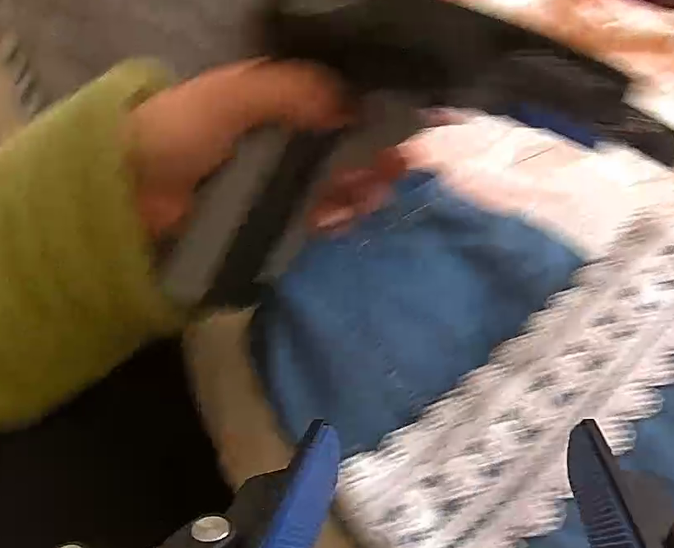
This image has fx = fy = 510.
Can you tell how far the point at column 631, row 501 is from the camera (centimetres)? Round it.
7 centimetres.
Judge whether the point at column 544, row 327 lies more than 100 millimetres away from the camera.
Yes.
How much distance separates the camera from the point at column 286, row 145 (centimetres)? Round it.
17 centimetres.
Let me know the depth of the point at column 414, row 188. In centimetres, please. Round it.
28 centimetres.
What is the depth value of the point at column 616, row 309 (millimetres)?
189 millimetres.
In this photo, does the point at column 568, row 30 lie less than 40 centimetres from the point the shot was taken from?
No.
